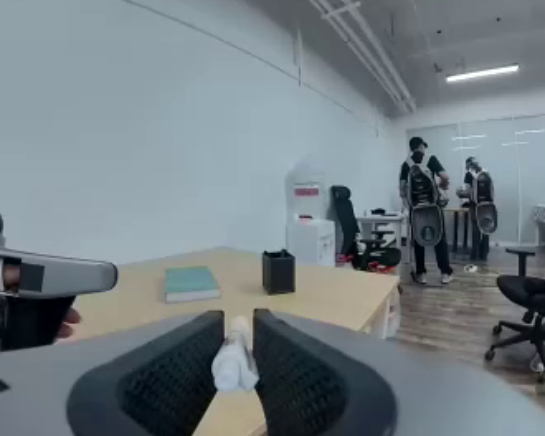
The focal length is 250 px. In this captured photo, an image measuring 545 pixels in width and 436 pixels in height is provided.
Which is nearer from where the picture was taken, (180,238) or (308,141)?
(180,238)

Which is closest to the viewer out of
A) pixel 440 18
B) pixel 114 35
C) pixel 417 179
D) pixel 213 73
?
pixel 114 35

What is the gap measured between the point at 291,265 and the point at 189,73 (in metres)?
1.201

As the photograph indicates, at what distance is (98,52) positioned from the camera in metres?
0.829

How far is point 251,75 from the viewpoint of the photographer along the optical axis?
163.2 centimetres

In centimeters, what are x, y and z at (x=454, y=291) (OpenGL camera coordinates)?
(190.7, -79.8, -234.4)

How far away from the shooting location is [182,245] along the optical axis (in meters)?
1.294

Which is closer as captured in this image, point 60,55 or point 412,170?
point 60,55

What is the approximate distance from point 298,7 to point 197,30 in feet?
5.194

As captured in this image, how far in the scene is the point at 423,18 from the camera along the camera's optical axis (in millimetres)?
2869

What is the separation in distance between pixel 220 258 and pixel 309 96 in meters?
1.833

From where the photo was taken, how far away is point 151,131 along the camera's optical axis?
1098mm

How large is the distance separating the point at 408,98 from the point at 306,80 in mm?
2690

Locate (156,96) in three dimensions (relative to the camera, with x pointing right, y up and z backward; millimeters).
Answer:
(-594, 622, -1096)

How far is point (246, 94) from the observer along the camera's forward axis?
1.604m

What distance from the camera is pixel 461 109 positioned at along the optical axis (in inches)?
155.76

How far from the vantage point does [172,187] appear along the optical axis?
122.3cm

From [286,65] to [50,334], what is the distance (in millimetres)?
2334

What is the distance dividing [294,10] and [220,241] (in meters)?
2.416

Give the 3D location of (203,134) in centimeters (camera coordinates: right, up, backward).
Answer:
(-39.4, 48.3, -135.0)

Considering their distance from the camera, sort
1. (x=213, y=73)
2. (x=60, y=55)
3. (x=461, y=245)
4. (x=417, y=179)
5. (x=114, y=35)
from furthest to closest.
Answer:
(x=461, y=245) > (x=417, y=179) > (x=213, y=73) > (x=114, y=35) > (x=60, y=55)

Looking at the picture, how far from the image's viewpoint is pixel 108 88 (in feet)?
2.952

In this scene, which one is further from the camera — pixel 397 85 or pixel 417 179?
pixel 397 85
